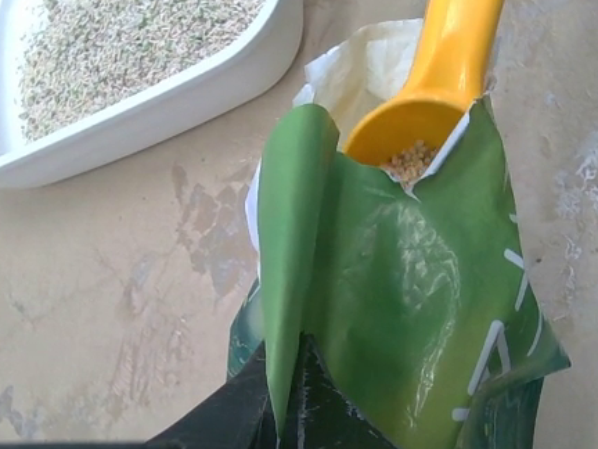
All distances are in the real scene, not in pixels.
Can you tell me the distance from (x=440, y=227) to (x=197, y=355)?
0.280m

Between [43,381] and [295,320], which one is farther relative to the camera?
[43,381]

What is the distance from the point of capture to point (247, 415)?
87mm

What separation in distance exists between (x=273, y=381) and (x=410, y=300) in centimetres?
5.2

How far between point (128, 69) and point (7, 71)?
6.49 inches

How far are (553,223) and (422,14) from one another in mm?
169

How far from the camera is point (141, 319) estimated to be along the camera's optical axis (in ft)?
1.351

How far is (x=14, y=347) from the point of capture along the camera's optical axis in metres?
0.463

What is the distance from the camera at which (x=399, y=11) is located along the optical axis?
0.380m

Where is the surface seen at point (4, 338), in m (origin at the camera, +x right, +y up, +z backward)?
(-0.255, -0.099, -0.470)

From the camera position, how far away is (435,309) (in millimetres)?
138

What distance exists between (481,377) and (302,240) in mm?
62

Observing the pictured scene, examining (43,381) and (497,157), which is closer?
(497,157)

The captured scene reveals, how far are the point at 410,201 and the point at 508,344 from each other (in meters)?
0.049

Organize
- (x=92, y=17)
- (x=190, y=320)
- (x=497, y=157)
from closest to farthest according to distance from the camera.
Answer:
(x=497, y=157) → (x=190, y=320) → (x=92, y=17)

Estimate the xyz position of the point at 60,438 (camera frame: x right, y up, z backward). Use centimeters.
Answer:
(-18.8, -16.9, -42.2)

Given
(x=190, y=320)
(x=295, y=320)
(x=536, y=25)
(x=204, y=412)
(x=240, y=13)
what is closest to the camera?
(x=204, y=412)

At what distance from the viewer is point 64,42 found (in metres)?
0.501

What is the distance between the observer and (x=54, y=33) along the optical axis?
520 millimetres

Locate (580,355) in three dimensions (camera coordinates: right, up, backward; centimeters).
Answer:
(15.2, -7.1, -28.0)

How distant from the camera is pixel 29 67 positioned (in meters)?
0.529

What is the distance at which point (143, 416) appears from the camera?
1.282 feet

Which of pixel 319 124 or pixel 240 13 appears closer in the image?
pixel 319 124
